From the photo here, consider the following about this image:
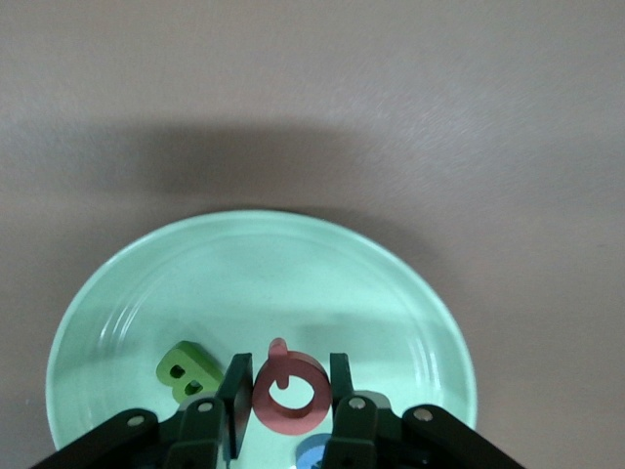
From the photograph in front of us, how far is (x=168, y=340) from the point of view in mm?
194

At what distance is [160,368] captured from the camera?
19.2 centimetres

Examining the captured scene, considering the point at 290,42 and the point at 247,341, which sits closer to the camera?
the point at 290,42

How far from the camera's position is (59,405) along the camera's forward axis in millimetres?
181

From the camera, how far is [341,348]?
19.4 cm

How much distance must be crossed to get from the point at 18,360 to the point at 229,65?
0.190 meters

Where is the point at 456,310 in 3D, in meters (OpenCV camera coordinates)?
(0.072, 0.038, 0.191)

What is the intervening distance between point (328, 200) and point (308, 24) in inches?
3.03

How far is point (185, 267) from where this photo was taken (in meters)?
0.183

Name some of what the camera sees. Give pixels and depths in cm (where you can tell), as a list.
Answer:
- red round letter [289,393]
- pale mint green plate [274,275]: 18.5 cm
- blue letter [314,454]: 20.2 cm

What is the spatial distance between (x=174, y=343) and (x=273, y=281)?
0.063 metres

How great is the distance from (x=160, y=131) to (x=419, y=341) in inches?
6.28

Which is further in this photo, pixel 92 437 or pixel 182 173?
pixel 182 173

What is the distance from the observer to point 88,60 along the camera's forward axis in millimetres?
166

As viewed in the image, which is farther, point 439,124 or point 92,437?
point 439,124

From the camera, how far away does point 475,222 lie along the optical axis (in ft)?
0.591

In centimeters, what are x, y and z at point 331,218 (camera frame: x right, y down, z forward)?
(0.8, -0.8, 18.2)

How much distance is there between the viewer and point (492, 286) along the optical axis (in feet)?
0.615
